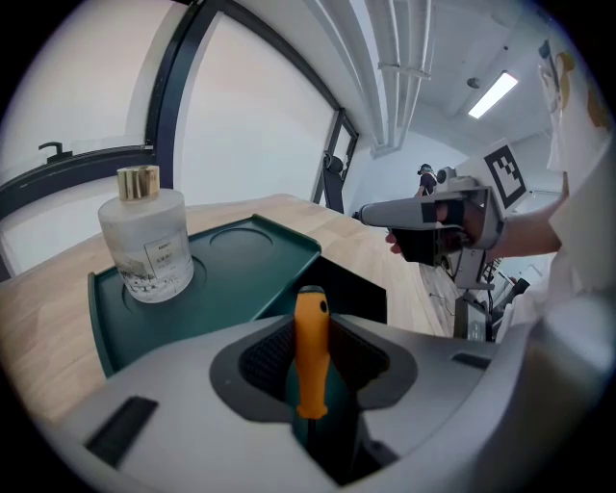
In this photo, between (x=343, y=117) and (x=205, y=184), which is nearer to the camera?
(x=205, y=184)

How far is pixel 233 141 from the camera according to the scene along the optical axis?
654mm

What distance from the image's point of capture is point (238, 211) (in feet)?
1.434

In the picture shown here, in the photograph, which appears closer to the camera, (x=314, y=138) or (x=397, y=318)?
(x=397, y=318)

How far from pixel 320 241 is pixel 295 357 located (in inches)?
12.36

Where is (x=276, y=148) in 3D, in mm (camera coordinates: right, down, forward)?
(-225, -731, 950)

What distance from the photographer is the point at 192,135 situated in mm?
466

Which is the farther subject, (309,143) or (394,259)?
(309,143)

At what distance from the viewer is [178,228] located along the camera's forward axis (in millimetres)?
85

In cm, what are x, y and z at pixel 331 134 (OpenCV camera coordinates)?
(28.0, -128.9, 140.6)

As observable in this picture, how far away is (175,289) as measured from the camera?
89 millimetres

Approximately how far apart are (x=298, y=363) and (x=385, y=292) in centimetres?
13.5

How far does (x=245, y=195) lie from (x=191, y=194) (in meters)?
0.379

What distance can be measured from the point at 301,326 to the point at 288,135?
127.6 centimetres

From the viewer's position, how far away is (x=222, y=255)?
0.480 feet

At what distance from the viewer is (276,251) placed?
181mm

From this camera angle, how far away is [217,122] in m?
0.523
